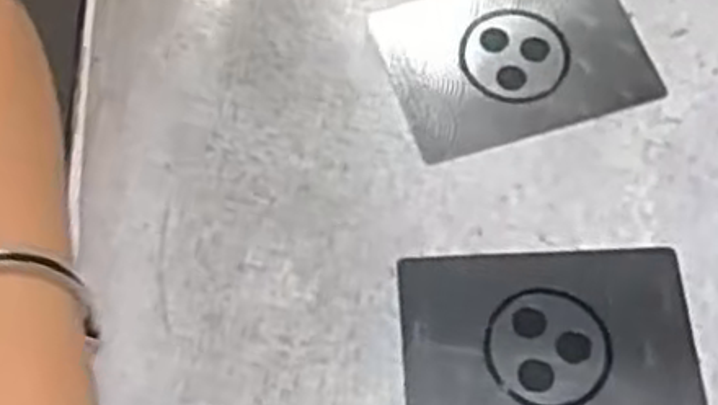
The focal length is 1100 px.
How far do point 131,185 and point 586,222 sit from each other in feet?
0.487

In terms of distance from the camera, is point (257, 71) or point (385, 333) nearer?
point (385, 333)

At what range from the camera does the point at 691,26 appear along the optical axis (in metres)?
0.390

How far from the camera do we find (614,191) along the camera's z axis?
360 millimetres

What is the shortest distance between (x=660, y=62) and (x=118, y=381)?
0.691ft

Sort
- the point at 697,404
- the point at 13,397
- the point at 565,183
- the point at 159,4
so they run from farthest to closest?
the point at 159,4 > the point at 565,183 > the point at 697,404 > the point at 13,397

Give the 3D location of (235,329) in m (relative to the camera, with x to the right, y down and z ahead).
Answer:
(-0.038, 0.039, 0.342)

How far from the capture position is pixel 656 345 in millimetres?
339

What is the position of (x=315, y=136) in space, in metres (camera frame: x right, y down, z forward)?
(-0.015, -0.022, 0.372)

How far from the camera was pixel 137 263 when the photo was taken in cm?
34.9

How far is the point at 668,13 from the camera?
391mm

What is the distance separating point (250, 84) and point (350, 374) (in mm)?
109

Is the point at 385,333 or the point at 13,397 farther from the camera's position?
the point at 385,333

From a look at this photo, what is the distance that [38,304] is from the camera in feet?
0.971

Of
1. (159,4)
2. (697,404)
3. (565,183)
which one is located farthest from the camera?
(159,4)

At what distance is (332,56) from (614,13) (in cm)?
10.1

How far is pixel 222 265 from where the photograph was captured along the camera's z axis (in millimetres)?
351

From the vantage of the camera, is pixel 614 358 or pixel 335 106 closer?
pixel 614 358

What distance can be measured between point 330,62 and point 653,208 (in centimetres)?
11.9

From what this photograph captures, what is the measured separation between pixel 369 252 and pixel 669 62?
0.415 feet

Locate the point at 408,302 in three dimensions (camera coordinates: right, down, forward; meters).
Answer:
(0.015, 0.031, 0.344)

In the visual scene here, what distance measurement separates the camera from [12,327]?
0.951 ft

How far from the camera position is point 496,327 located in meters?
0.341
